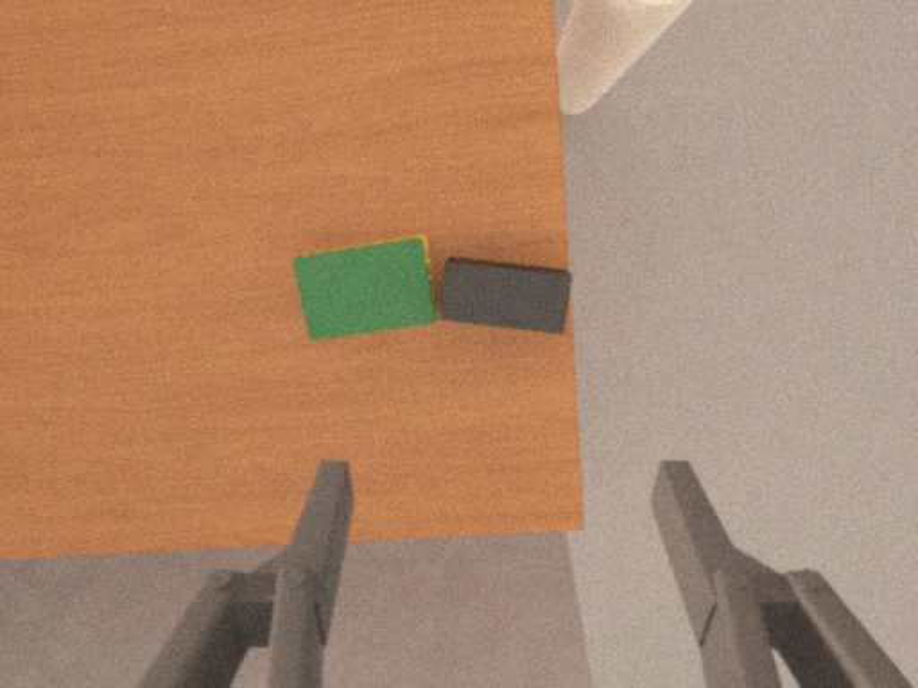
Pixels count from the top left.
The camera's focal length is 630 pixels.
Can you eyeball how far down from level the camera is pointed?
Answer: about 76 deg
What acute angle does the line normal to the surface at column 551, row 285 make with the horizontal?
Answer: about 90 deg
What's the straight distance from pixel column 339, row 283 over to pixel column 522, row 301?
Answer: about 14.6 centimeters
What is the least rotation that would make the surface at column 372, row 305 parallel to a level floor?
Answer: about 0 deg
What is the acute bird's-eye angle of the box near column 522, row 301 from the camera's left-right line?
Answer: about 6 deg
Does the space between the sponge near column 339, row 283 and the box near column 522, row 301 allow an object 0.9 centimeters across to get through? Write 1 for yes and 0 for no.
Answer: 0
